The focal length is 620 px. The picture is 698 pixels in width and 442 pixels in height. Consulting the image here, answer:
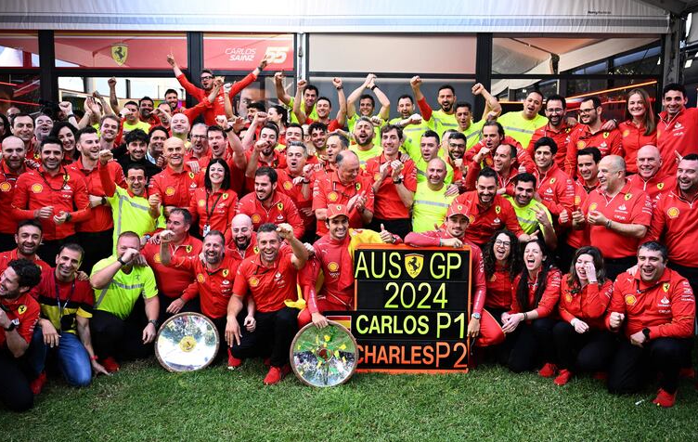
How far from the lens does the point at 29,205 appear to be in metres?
6.54

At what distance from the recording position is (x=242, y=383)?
561cm

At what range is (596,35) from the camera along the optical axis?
38.4ft

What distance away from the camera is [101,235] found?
680 cm

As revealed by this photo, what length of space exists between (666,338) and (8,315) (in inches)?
221

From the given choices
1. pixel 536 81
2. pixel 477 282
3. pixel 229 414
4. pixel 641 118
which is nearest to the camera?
pixel 229 414

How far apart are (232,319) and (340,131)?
3036 mm

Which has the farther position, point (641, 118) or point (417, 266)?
point (641, 118)

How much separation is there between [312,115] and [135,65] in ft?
13.9

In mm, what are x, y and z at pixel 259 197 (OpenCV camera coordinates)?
(-955, -253, 6593)

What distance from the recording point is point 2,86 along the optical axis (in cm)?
1192

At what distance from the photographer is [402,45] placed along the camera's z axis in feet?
38.1

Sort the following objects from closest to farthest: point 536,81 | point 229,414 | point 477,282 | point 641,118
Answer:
point 229,414 < point 477,282 < point 641,118 < point 536,81

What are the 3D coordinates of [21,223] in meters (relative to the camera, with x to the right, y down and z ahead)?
(-2.98, 0.02, 5.63)

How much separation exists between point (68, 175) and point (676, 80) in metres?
10.5

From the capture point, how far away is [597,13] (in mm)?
11486

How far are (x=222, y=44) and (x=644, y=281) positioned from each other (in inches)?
348

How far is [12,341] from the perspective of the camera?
5.13m

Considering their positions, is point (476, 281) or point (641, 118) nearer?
point (476, 281)

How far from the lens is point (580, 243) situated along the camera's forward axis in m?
6.51

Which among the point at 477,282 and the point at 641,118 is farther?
the point at 641,118

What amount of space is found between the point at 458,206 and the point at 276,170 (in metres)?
2.16

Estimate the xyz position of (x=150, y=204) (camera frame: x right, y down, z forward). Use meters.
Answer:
(-2.13, -0.17, 6.64)
